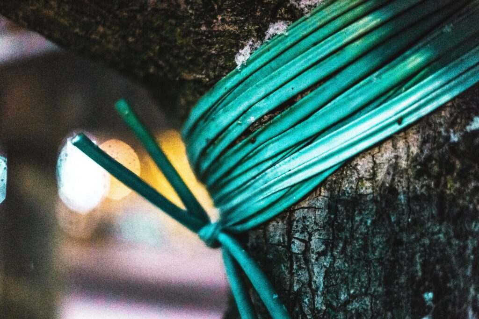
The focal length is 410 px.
(1) Tell me how wide the teal cable at (161, 159) is. (in meters)
Solution: 0.005
(2) What does the teal cable at (161, 159) measure lengthwise? (in meters)
Solution: 0.055
(3) What does the white lichen patch at (257, 44) measure lengthwise? (in meters)
Solution: 0.022
(4) Estimate, in the real 3D scene, the distance from the white lichen patch at (257, 44) to the teal cable at (161, 159). (in meters)
Solution: 0.055
